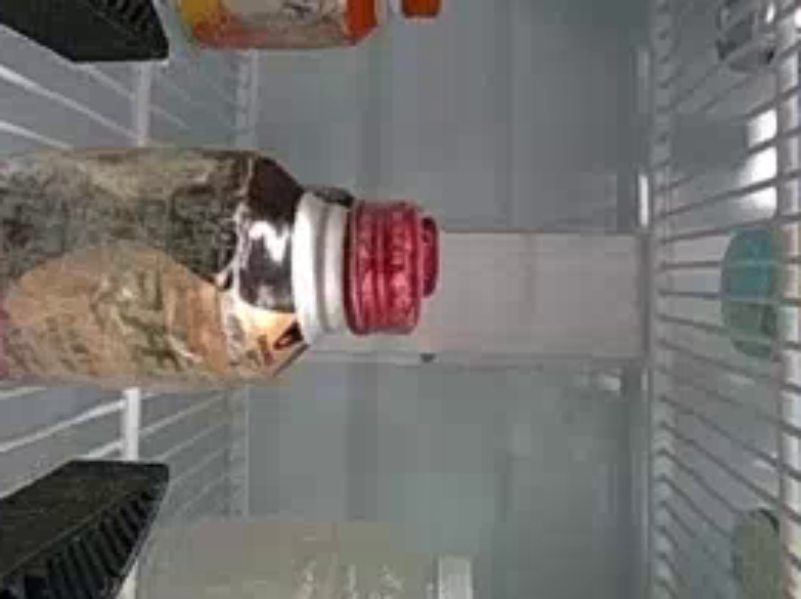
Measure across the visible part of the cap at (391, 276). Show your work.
Physical size: about 3.7 cm
Edge pixels: (391, 204), (391, 333)
Size in pixels = 333 - 204 = 129 px
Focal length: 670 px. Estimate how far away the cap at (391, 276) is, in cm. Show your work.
Distance from the camera = focal length * physical size / size in pixels = 670 * 3.7 / 129 = 19.2 cm
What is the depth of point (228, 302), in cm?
16.8
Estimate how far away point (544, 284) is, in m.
0.456
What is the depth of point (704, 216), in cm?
42.8
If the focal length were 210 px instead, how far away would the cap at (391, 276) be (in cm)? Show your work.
Distance from the camera = focal length * physical size / size in pixels = 210 * 3.7 / 129 = 6.0 cm
